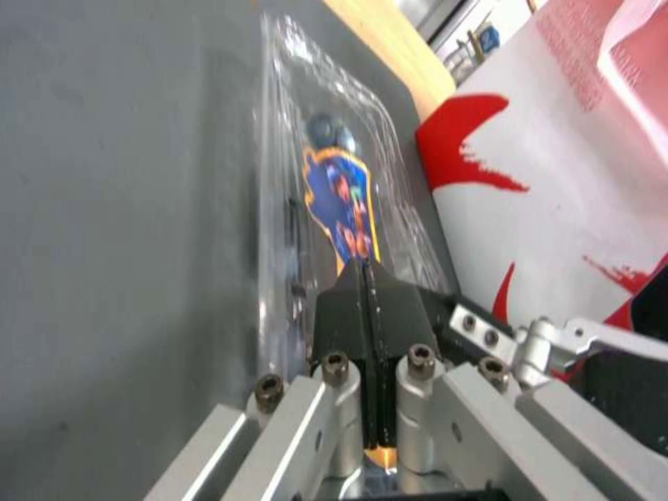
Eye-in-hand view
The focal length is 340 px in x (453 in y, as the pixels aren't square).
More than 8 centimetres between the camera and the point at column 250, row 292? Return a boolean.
true
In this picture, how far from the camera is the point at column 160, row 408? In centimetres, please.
Roughly 10.8 centimetres.
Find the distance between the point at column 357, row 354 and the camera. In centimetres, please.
Looks like 9.4 centimetres.
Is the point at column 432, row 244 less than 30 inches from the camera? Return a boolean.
true
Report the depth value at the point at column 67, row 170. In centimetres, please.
11.6 centimetres or so.
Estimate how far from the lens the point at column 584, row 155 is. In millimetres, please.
The depth is 248 millimetres.
